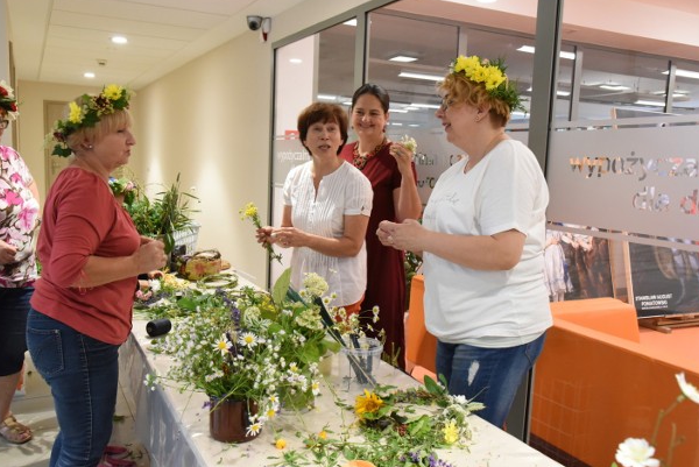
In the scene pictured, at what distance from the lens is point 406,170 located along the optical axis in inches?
102

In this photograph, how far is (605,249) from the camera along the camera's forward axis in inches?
90.5

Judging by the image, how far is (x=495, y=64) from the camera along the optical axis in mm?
1743

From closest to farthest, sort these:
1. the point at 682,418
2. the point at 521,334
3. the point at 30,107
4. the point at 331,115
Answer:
the point at 521,334 → the point at 682,418 → the point at 331,115 → the point at 30,107

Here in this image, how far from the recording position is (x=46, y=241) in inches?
65.7

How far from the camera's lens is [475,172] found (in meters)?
1.65

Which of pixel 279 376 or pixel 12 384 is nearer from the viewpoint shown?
pixel 279 376

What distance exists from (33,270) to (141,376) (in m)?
1.07

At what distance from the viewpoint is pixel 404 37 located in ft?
12.0

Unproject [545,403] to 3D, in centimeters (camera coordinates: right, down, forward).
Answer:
(88, 76, 258)

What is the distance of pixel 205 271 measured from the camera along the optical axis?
298 centimetres

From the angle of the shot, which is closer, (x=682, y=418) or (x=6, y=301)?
(x=682, y=418)

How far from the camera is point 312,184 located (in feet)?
8.06

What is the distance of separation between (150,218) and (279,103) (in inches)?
95.4

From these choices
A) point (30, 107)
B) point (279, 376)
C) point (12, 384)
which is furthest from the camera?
point (30, 107)

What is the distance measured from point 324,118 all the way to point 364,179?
0.31 meters

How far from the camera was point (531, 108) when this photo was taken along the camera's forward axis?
2493mm

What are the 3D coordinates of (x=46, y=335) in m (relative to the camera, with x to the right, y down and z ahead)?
(-0.90, 0.30, 1.68)

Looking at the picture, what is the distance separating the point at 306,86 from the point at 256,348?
3820 mm

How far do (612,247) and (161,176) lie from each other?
883cm

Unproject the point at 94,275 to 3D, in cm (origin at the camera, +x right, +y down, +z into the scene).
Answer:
(-73, 12, 163)

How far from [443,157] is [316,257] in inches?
41.7
